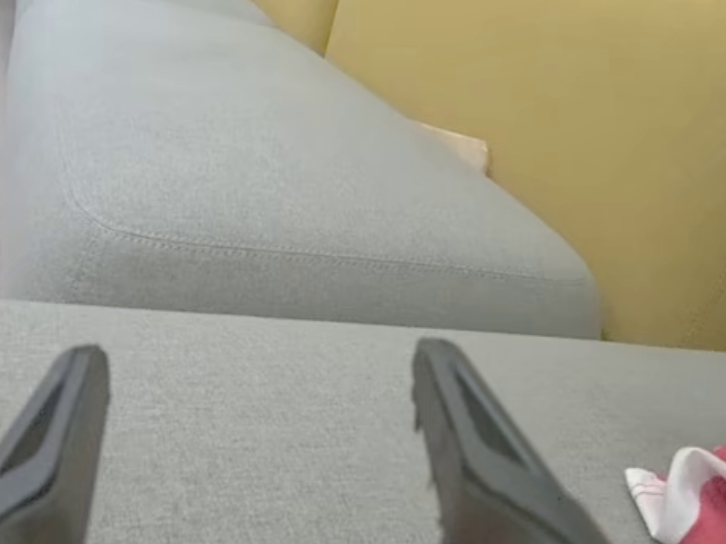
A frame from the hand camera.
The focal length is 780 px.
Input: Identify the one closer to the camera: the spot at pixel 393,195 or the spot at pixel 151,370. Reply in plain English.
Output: The spot at pixel 151,370 is closest.
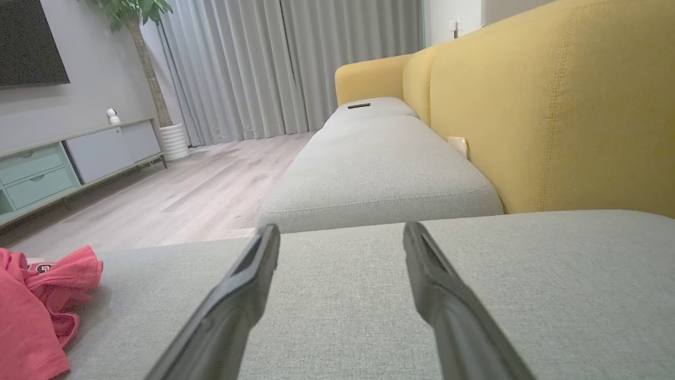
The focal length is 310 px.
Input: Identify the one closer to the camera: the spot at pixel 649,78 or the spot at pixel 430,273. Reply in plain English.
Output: The spot at pixel 430,273 is closest.
